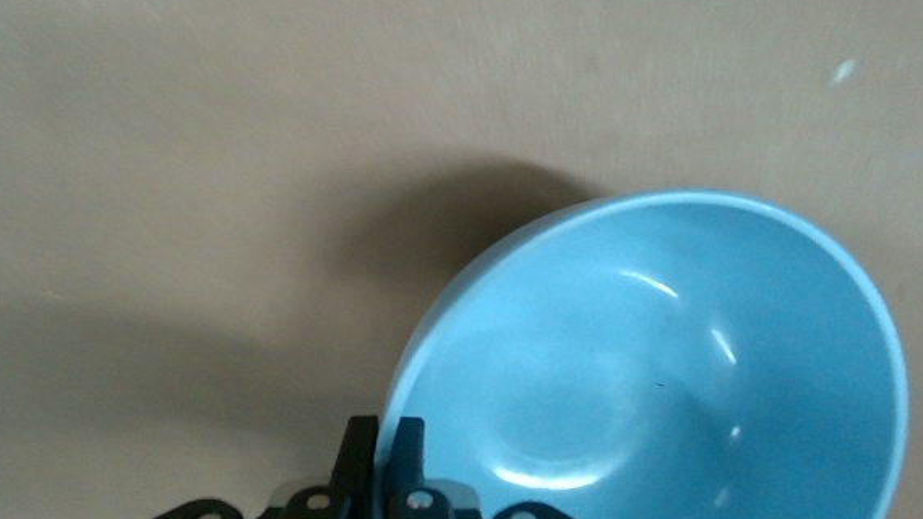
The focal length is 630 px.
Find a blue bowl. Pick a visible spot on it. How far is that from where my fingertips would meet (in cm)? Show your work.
Where the fingertips would meet: pixel (384, 479), depth ≈ 16.4 cm
Blue bowl: pixel (665, 365), depth ≈ 18.3 cm
Ahead = object depth − fingertip depth = 18.3 − 16.4 = 1.9 cm
Right of the fingertips ≈ 8.1 cm
Down from the fingertips ≈ -2.6 cm
Distance = √(ahead² + right² + down²) = √(1.9² + 8.1² + (-2.6)²) = 8.7 cm
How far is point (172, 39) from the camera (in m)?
0.153
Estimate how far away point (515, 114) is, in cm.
17.1
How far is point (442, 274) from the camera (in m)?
0.179
